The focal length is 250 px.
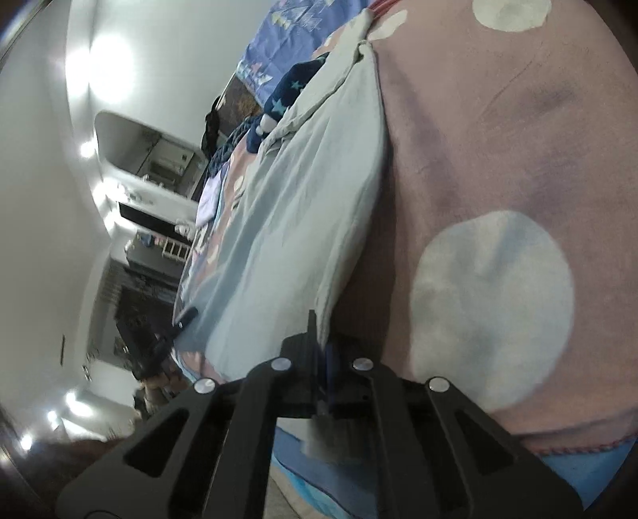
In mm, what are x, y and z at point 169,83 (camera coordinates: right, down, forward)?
(-1130, -1278, 1247)

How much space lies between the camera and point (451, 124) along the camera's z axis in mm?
107

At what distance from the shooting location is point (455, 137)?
0.104 metres

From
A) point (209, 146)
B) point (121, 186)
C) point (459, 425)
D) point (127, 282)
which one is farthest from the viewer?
point (127, 282)

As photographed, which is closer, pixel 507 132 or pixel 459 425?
pixel 459 425

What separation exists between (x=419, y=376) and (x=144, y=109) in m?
2.455

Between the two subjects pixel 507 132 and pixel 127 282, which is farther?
pixel 127 282

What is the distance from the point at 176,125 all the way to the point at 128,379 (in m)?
4.738

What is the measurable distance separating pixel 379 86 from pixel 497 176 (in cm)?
14.2

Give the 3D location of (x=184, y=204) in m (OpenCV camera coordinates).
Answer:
(-1.833, -0.659, 2.927)

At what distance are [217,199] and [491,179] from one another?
1123mm

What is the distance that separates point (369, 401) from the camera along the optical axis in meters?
0.069

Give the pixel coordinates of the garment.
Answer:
(303, 208)

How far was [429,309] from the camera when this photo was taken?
4.15 inches

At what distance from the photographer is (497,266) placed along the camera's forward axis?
0.080 m

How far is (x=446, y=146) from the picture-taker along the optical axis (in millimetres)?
108

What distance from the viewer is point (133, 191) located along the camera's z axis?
2.610 metres

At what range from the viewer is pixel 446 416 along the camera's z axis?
0.181 feet
